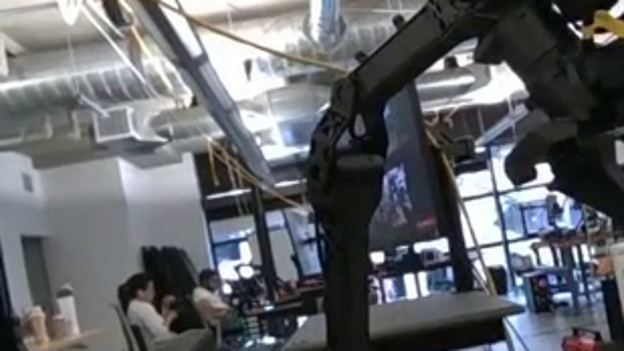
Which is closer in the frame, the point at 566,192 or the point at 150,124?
the point at 566,192

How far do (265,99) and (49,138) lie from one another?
1680 mm

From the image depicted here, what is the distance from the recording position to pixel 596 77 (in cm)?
47.1

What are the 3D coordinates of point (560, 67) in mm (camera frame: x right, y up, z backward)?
(188, 82, -489)

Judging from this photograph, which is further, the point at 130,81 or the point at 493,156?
the point at 493,156

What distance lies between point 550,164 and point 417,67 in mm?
205

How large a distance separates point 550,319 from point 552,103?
490.9 centimetres

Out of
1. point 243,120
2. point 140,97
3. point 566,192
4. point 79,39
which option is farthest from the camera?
point 243,120

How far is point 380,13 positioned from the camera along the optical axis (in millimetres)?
4482

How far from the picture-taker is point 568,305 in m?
4.991

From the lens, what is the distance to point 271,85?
214.79 inches

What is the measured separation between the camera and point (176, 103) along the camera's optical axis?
548.6 centimetres

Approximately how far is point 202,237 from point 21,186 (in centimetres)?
146.9

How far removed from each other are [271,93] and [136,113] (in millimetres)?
1088

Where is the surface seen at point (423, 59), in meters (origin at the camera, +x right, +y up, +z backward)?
(0.104, 0.106, -0.612)

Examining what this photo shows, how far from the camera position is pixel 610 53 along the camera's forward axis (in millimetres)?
459

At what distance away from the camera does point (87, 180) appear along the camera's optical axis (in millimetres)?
5596

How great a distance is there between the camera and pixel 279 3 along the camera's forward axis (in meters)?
4.474

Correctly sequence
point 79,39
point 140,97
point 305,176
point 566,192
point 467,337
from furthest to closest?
point 140,97, point 79,39, point 467,337, point 305,176, point 566,192

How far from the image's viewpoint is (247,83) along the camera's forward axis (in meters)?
5.345

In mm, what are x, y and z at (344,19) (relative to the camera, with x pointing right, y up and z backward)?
(226, 1010, -4410)

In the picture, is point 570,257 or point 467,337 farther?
point 570,257

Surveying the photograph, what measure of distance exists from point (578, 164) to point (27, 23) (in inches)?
175.33
